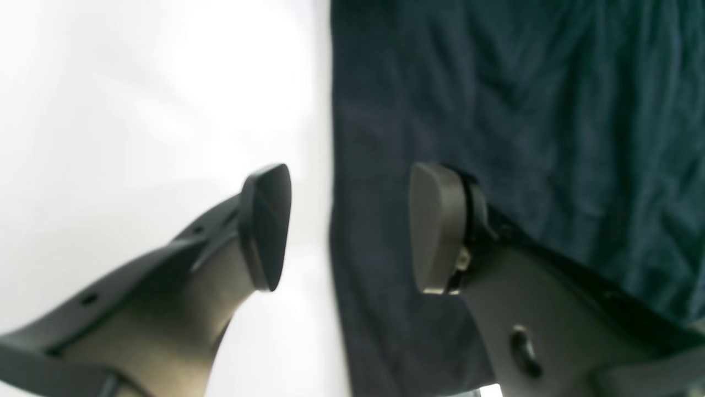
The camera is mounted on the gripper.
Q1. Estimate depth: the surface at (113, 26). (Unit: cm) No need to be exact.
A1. 13 cm.

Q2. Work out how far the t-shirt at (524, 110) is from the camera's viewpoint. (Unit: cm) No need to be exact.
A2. 14 cm.

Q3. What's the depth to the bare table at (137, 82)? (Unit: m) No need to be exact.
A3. 0.14 m.

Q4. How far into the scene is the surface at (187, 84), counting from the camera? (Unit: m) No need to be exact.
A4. 0.14 m.

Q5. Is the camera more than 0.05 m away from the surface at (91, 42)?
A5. Yep.

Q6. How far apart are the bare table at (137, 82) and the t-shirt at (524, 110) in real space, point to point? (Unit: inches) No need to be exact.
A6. 7 in.

